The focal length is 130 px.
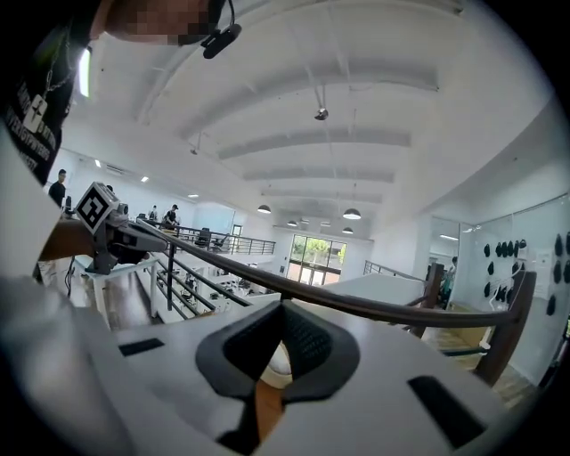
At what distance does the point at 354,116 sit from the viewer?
6.262ft

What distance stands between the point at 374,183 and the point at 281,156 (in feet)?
10.29

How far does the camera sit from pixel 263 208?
477.9 cm

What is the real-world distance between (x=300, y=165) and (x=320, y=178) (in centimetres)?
78.9

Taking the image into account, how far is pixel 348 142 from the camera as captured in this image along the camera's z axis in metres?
2.54

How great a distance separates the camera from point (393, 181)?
3317 millimetres

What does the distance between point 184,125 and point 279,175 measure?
3.34 meters

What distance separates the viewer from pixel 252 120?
99.20 inches

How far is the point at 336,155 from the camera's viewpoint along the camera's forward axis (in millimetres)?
3267

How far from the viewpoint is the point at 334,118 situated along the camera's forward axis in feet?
7.10

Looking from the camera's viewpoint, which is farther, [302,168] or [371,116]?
[302,168]

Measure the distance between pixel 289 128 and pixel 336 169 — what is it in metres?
2.00

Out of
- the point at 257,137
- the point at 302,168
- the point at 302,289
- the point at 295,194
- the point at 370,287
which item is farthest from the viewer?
the point at 295,194

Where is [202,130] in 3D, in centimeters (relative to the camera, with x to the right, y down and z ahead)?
(-203.6, -243.6, 256.9)

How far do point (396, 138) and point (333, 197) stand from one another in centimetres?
320.0

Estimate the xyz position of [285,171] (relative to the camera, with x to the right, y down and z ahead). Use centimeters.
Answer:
(0.7, -208.3, 462.6)

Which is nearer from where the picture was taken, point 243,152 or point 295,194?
point 243,152

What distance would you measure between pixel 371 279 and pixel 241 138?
4265mm

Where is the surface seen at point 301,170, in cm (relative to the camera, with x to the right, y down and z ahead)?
(56.2, -203.1, 442.2)

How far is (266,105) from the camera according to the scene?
6.694 feet

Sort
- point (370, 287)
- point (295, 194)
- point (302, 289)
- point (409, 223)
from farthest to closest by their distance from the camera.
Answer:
1. point (295, 194)
2. point (409, 223)
3. point (370, 287)
4. point (302, 289)

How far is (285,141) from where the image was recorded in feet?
10.10

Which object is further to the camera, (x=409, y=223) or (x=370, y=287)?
(x=409, y=223)
